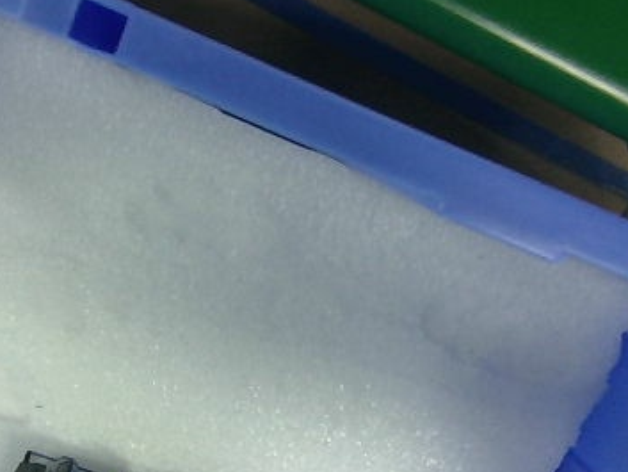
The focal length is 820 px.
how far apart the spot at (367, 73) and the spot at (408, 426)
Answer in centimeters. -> 13.0 centimeters
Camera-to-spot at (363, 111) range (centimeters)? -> 17.5 centimeters
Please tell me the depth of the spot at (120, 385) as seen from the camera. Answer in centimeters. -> 28.8 centimeters
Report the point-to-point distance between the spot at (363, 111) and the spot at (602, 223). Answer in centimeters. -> 5.8 centimeters
